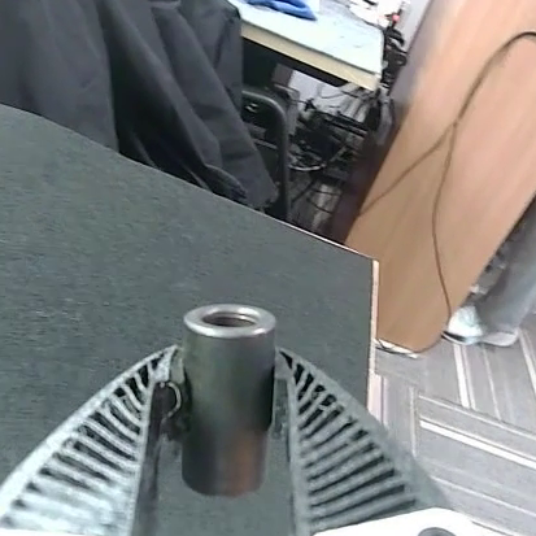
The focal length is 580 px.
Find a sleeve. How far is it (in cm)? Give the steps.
Pixel: (226, 412)
Endpoints: (217, 494), (232, 304)
Apparent size = √((232 - 217)² + (494 - 304)²) = 191 px
Real size ≈ 4.2 cm
Depth = focal length · real size / apparent size = 580 · 4.2 / 191 = 12.8 cm
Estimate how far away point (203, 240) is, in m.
0.365
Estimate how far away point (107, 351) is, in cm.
27.4
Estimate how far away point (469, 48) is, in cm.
129.2
